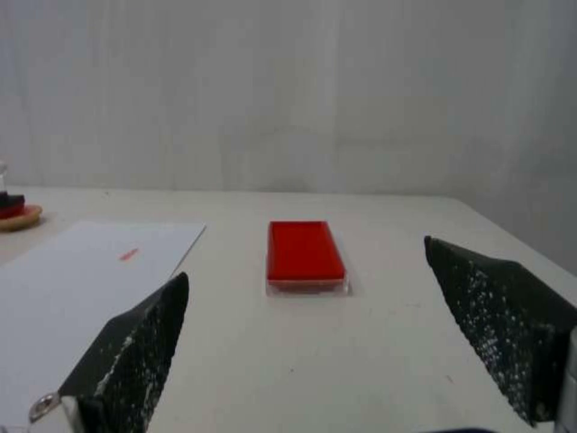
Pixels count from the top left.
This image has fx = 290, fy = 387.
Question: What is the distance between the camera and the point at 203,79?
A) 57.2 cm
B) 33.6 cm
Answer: A)

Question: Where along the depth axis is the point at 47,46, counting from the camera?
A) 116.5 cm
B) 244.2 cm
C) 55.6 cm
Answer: C)

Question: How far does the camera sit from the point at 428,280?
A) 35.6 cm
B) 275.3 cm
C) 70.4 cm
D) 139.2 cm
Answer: A)

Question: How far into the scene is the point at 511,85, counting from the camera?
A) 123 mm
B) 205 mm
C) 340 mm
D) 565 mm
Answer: D)

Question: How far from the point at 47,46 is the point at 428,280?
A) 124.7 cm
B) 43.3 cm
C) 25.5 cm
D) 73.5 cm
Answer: D)

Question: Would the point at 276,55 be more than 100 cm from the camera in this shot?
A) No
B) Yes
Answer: A)

